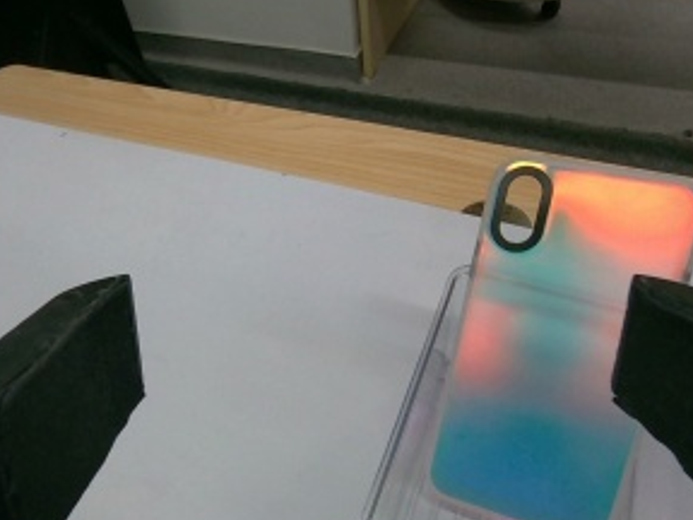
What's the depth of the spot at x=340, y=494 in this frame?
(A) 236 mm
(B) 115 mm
A
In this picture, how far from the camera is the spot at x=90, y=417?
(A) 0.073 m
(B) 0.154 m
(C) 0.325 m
A
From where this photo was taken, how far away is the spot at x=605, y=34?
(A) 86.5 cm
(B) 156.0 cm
B
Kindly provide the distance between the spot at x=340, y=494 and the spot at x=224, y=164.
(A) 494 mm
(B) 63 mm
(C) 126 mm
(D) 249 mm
D
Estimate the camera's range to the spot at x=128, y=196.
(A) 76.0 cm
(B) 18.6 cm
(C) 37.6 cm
C
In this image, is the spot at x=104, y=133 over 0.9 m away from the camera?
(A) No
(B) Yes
A
